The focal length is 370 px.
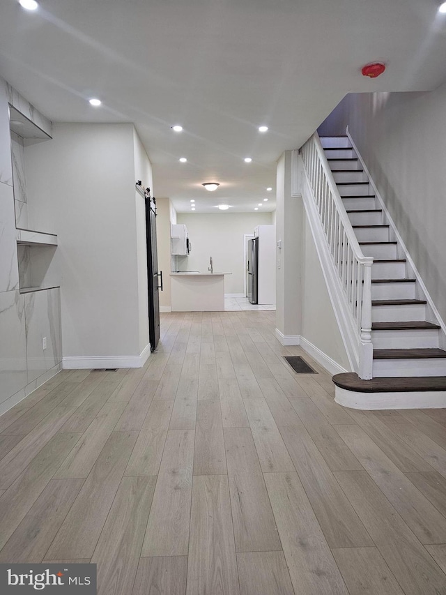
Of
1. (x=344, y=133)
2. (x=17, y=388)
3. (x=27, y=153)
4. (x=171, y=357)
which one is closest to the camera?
(x=17, y=388)

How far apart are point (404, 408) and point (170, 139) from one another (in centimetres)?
386

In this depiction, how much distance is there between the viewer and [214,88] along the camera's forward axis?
3.22 metres

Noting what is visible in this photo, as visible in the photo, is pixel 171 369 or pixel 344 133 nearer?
pixel 171 369

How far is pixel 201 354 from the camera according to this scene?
489 cm

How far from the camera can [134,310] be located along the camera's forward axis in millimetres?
4238

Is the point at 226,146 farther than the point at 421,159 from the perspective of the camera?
Yes

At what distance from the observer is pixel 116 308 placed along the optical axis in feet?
13.9

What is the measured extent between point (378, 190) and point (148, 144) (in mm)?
3018

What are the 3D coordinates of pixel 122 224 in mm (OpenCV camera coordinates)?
(-1119, -819, 4133)

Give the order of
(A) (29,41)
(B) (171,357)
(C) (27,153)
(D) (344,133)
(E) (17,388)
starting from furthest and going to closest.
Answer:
(D) (344,133), (B) (171,357), (C) (27,153), (E) (17,388), (A) (29,41)

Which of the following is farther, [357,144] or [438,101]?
[357,144]

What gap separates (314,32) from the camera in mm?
2438

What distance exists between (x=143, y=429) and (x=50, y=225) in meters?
2.61

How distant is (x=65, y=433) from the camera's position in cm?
264

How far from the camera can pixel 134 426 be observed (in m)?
2.74

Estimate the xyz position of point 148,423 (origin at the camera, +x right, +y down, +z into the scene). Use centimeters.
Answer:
(-56, 95, 278)

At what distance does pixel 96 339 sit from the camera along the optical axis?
4.27m

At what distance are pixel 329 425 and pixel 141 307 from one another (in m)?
2.63

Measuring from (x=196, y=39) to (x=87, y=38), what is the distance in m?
0.73

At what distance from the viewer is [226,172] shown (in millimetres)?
6434

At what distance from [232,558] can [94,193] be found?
3.72 m

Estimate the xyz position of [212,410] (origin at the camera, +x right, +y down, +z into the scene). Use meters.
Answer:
(-0.08, 0.93, 3.03)
